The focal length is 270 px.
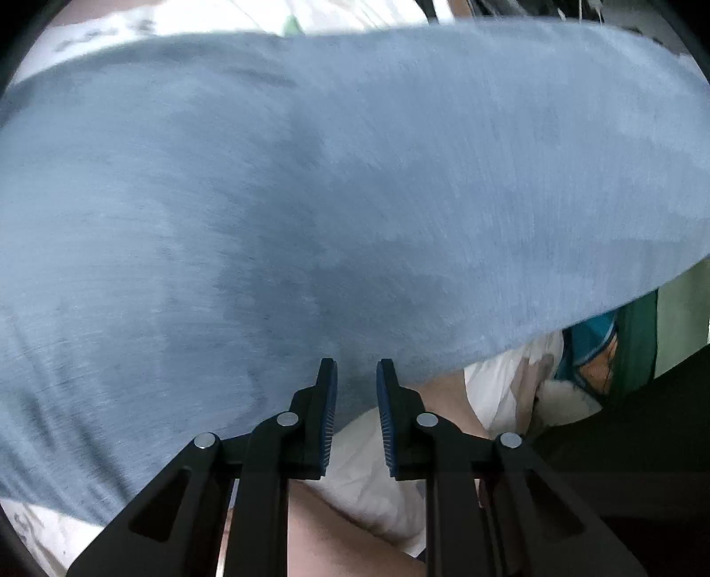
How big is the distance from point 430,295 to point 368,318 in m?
0.04

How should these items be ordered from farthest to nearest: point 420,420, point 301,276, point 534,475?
point 301,276 > point 420,420 > point 534,475

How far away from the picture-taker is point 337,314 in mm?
128

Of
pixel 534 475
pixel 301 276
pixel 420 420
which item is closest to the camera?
pixel 534 475

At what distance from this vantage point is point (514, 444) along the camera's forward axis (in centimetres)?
5.7

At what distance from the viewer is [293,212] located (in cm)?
12.2

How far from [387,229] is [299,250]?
0.144 ft

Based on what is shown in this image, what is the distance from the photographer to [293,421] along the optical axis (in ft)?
0.24

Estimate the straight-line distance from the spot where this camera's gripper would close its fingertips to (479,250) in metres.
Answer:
0.09

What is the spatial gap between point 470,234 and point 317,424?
0.12 m

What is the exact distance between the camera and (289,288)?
12.4cm

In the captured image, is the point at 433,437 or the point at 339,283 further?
the point at 339,283

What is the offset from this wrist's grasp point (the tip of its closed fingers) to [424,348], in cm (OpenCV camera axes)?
(3.7, -0.8, 0.6)

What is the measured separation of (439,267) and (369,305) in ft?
0.14

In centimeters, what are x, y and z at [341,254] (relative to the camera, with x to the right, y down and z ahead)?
(-0.6, -1.9, 12.7)

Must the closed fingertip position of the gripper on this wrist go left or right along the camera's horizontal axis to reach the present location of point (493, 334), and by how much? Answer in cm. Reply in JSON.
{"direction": "right", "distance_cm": 8.1}

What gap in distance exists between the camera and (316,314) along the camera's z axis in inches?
4.98

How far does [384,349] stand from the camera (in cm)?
13.1

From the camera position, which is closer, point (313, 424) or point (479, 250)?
point (313, 424)

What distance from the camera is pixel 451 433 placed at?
6.4 centimetres

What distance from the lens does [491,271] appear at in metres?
0.14

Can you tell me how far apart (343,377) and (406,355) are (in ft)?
0.11

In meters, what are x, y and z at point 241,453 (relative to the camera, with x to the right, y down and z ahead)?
(-0.031, 0.044, 0.062)

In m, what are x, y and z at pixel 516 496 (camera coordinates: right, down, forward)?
(0.037, 0.045, 0.040)

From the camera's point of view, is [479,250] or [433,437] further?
[479,250]
